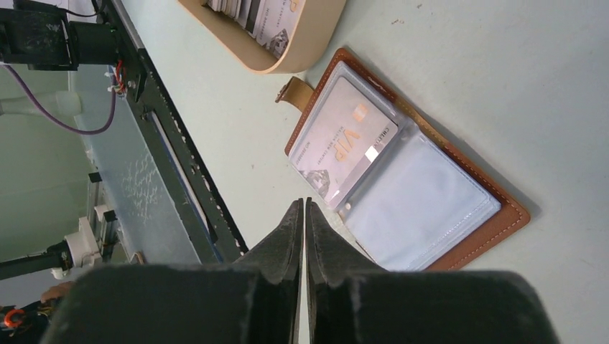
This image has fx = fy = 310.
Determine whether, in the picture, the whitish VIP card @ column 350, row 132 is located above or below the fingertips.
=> Above.
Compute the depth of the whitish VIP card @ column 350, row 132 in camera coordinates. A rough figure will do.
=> 212 mm.
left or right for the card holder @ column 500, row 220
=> Right.
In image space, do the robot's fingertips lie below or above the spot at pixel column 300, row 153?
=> Below.
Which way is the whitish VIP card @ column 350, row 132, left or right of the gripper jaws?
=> Right.
